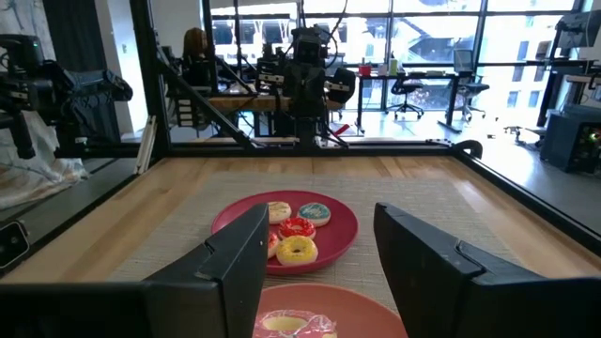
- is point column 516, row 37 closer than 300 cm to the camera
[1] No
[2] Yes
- 1
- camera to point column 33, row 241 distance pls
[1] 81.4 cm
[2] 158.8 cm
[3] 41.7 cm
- 3
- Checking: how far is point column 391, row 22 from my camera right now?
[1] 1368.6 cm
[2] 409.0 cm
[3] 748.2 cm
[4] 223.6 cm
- 2
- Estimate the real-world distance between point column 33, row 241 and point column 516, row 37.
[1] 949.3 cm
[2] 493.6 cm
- 2
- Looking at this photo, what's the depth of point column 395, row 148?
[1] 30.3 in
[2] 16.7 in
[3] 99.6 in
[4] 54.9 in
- 1
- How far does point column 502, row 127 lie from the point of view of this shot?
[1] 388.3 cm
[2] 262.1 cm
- 1
